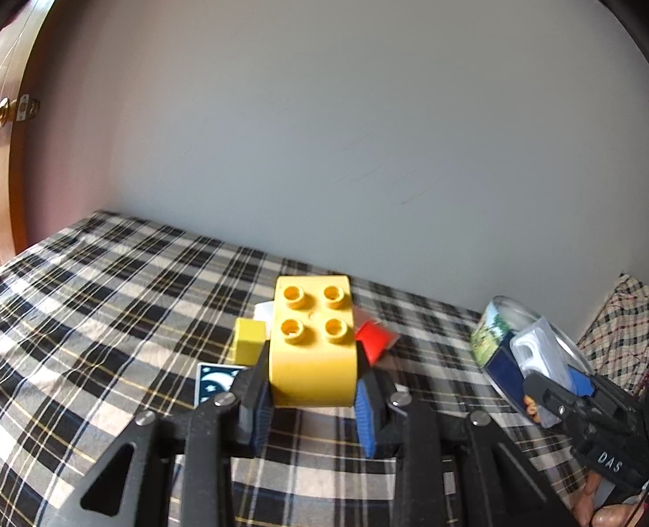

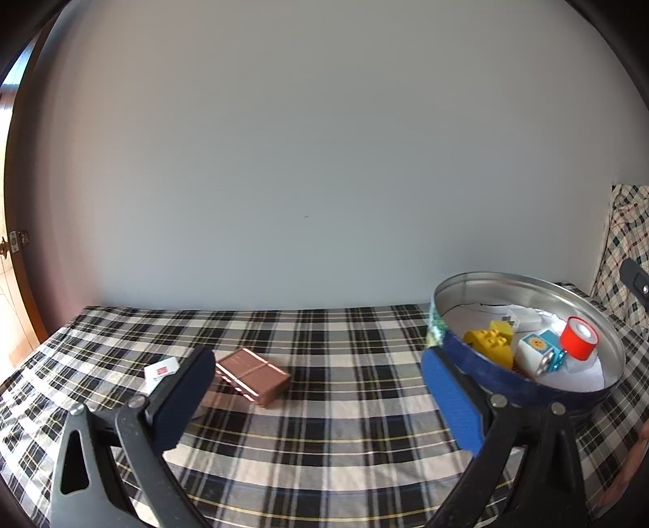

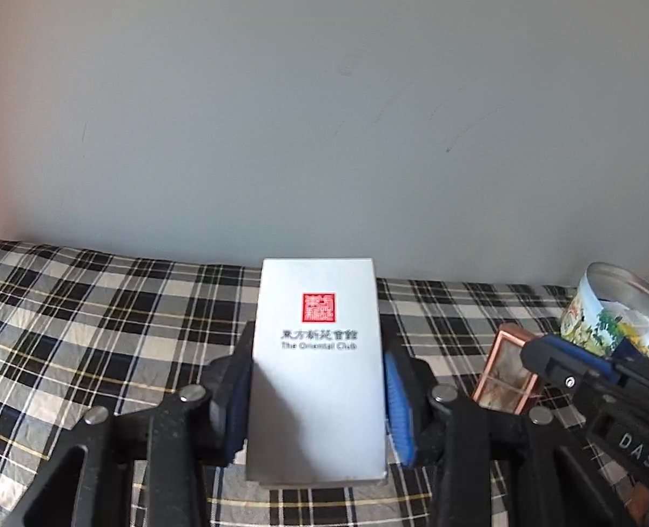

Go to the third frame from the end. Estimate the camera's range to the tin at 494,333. 29.8 cm
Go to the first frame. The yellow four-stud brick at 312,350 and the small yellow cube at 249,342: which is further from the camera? the small yellow cube
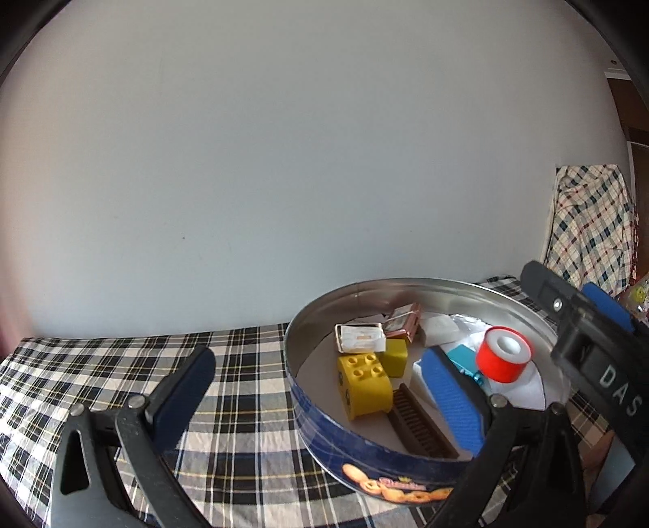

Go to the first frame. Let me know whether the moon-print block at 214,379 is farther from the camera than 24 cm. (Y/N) N
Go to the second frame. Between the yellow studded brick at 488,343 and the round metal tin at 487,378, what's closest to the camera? the round metal tin
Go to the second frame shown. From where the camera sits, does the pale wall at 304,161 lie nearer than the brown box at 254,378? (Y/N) N
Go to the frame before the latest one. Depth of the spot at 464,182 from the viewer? 31.2 cm
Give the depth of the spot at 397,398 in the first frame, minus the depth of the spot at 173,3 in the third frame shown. -11.8 cm
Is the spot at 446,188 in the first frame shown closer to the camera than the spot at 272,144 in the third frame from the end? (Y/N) N
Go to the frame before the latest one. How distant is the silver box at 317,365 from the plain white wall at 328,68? 24.6 cm
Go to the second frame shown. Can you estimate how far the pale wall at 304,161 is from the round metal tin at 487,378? 33.3 cm
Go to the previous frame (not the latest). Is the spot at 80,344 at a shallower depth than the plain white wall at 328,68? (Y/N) Y
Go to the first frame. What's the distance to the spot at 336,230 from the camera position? 41.9 cm
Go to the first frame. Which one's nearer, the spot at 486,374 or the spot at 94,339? the spot at 94,339
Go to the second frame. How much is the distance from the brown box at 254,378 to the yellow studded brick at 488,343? 22.6 cm
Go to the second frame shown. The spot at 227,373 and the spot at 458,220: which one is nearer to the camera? the spot at 227,373
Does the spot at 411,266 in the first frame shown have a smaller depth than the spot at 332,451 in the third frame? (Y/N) N
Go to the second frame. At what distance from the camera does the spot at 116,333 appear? 30.6 cm
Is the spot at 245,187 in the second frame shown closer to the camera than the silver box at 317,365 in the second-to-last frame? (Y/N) N
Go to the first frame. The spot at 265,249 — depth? 42.1 cm
